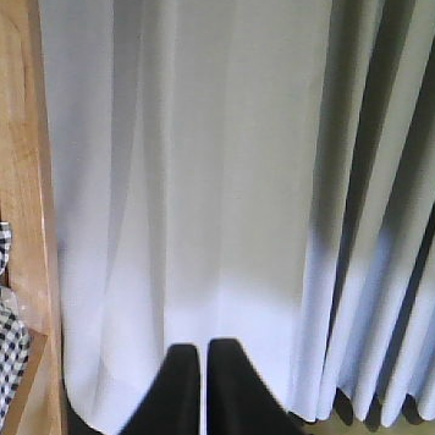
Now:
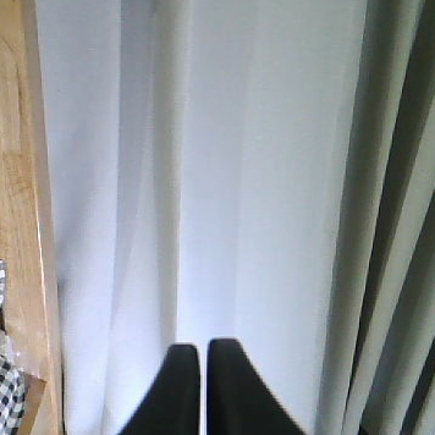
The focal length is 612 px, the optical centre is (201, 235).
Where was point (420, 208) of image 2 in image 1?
[388, 179]
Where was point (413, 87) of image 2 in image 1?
[380, 68]
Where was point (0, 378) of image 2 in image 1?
[7, 326]
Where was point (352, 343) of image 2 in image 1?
[328, 307]
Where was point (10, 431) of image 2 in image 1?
[16, 373]
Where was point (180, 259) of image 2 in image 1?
[168, 222]
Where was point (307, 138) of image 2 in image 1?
[282, 112]
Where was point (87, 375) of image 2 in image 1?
[84, 333]
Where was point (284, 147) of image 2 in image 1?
[261, 120]
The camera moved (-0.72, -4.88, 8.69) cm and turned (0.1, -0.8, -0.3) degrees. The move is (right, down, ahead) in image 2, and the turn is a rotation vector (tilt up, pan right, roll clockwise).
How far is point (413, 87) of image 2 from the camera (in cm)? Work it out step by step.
Match in image 1: (380, 68)
Lens distortion: small
With the camera's turn undone = (380, 68) rotated by (-0.1, 0.8, 0.3) degrees = (390, 69)
Shift in x = 390 − 413 = -23 px
Pixels from centre = 390 − 201 = 189 px
Depth = (focal length × move right − pixels from centre × move ahead) / shift = (612 × (-0.72) − 189 × 8.69) / (-23) = (-440.64 − 1642.41) / (-23) = -2083.05 / (-23) = 90.6 cm
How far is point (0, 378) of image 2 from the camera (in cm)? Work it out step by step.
Match in image 1: (7, 326)
Lens distortion: small
With the camera's turn undone = (7, 326) rotated by (-0.1, 0.8, 0.3) degrees = (16, 326)
Shift in y = 326 − 378 = -52 px
Pixels from centre = 326 − 235 = 91 px
Depth = (focal length × move down − pixels from centre × move ahead) / shift = (612 × (-4.88) − 91 × 8.69) / (-52) = (-2986.56 − 790.79) / (-52) = -3777.35 / (-52) = 72.6 cm
